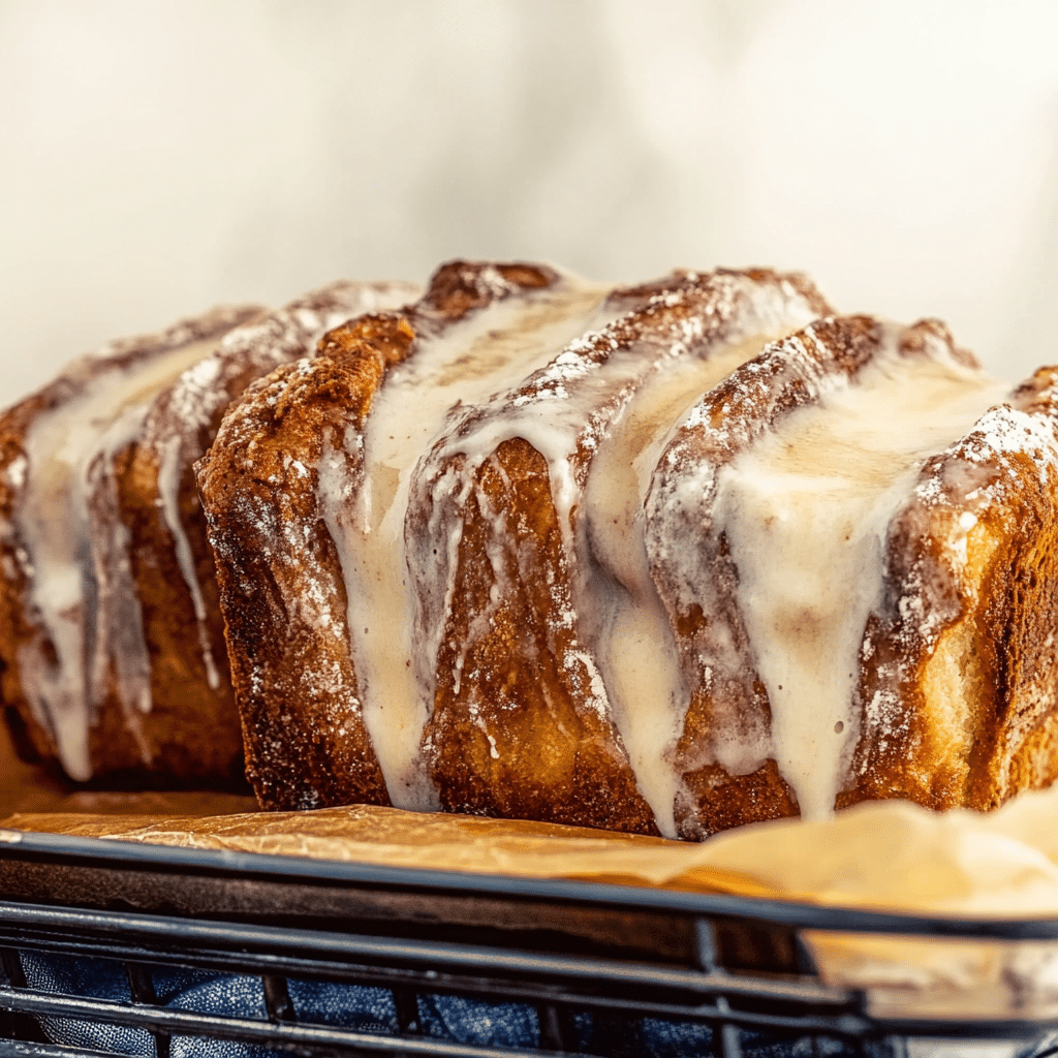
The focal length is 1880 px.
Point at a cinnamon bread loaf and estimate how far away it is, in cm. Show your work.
Pixel: (470, 541)
Edge pixels: (325, 804), (610, 292)
Size in the image = sqrt((610 - 325)**2 + (804 - 292)**2) = 586 px
Physical size ~ 10.5 cm
Depth = focal length * physical size / size in the image = 1880 * 10.5 / 586 = 33.7 cm
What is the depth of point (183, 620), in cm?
38.4
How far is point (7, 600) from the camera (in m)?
0.39
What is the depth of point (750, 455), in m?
0.32
